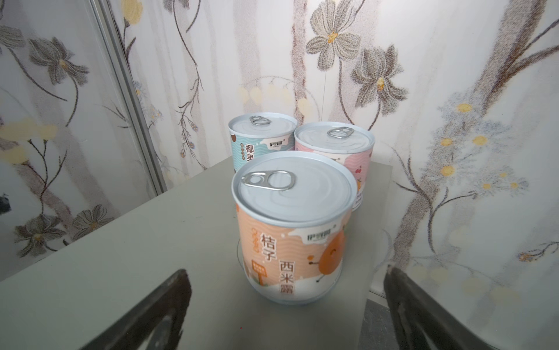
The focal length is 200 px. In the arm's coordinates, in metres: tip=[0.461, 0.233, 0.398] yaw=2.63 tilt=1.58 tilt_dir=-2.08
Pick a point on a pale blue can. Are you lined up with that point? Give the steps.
Pale blue can: at (261, 133)
Going straight down, the gripper lands at: (284, 327)
Error right in the picture ≈ -0.023 m
Error up in the picture ≈ 0.125 m
Picture right, in the arm's axes = (cos(yaw), sin(yaw)) = (cos(2.63), sin(2.63)) = (-0.872, 0.490)
Picture up, in the arm's axes = (-sin(yaw), cos(yaw)) = (-0.490, -0.872)
Move = error right × picture right + error up × picture up = -0.023 × (-0.872, 0.490) + 0.125 × (-0.490, -0.872) = (-0.041, -0.120) m
New position = tip + move = (0.461, 0.233) + (-0.041, -0.120) = (0.420, 0.113) m
Distance to move = √((-0.041)² + (-0.120)²) = 0.127 m
Lined up (within 0.02 m)? 0.127 ≥ 0.02, so no
